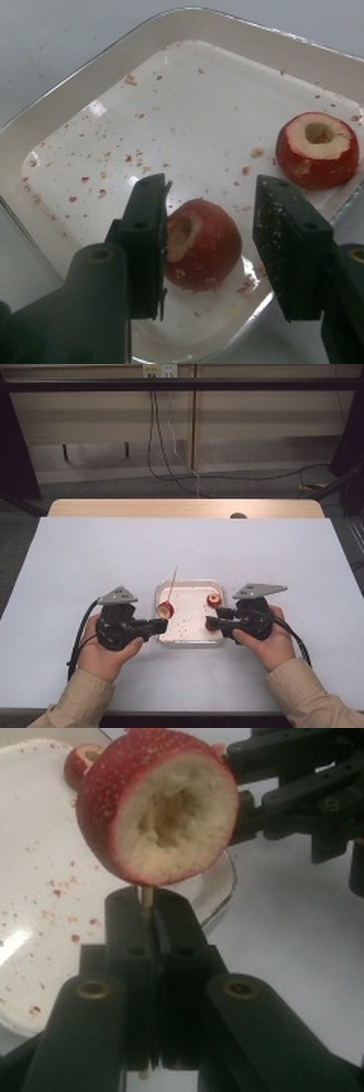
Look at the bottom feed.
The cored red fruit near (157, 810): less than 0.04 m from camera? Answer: no
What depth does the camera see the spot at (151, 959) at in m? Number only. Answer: 0.082
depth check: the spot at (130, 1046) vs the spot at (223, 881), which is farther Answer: spot at (223, 881)
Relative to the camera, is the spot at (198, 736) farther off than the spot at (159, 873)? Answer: yes
